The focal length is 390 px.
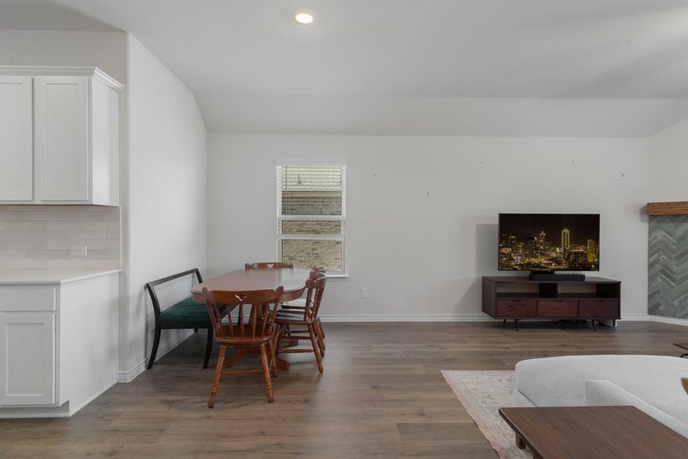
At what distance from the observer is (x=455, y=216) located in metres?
5.37

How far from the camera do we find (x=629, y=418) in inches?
55.1

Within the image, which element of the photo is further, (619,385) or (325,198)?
(325,198)

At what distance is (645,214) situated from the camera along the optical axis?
17.6ft

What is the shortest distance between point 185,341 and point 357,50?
3552 millimetres

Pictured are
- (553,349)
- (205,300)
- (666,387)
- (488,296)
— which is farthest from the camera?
(488,296)

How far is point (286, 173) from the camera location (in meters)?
5.41

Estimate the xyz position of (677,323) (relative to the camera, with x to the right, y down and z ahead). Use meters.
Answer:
(4.44, 1.25, 5.13)

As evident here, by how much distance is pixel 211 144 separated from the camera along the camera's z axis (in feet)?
17.4

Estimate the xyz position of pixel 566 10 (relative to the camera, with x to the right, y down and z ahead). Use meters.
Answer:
(1.64, -1.61, 2.85)

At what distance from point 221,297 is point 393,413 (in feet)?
4.72

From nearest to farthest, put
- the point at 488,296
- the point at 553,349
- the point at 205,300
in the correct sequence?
the point at 205,300, the point at 553,349, the point at 488,296

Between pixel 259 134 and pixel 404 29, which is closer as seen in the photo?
pixel 404 29

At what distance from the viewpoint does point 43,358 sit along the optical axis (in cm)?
253

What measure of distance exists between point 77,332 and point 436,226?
4.17 meters

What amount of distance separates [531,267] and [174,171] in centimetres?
447

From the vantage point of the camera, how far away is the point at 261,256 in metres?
5.35

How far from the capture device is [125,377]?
3217 millimetres

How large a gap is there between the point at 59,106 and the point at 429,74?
10.8 ft

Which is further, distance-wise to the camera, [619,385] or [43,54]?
[43,54]

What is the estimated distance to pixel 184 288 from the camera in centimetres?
443

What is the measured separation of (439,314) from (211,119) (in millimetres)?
4005

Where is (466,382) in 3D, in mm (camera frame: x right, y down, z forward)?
(995, 1247, 3166)
